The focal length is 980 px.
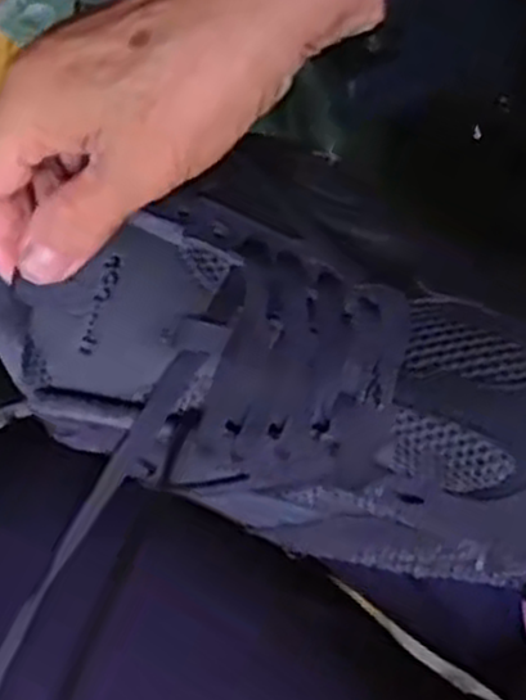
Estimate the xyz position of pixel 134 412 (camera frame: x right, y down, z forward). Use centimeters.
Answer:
(-4.1, 1.9, 33.2)

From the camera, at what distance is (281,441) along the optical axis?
32.7 cm

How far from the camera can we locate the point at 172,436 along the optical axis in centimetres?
33.3

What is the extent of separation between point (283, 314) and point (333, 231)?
0.039m

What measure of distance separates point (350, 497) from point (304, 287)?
7.4 centimetres

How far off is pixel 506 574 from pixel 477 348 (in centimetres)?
9.1

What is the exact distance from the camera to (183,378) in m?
0.327

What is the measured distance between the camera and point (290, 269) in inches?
13.01

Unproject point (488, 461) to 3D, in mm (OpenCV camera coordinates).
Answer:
(71, 34, 308)

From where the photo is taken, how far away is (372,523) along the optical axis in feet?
1.149

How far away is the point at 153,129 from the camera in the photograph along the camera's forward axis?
28.3 centimetres

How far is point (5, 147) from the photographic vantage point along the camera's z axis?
0.304 m

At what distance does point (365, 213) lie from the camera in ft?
1.184

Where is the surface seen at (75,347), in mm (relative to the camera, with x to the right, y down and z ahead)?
(-61, -2, 333)

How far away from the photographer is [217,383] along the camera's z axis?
328 millimetres

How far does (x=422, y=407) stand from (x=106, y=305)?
4.31 inches

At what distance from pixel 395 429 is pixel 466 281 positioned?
0.062 meters

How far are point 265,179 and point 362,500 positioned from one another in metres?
0.117
